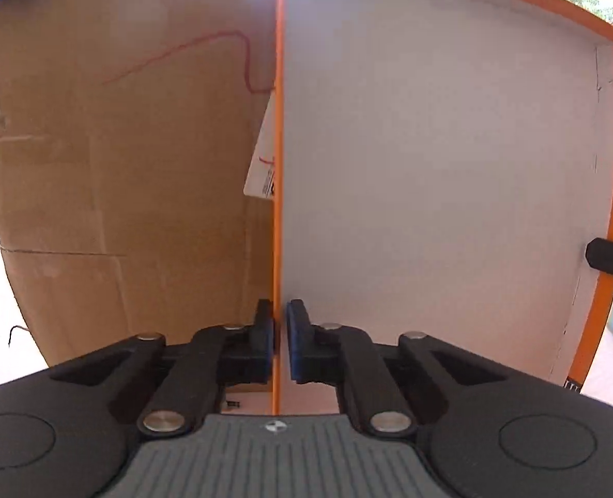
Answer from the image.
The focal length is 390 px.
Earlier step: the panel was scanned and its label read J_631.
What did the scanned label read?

The scanned label read J_631.

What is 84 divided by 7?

84 divided by 7 is 12.

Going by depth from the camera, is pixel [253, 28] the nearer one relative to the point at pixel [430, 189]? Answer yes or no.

yes

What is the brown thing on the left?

A piece of cardboard

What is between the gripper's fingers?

A thin orange edge of a panel

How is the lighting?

Bright, with washed-out white areas

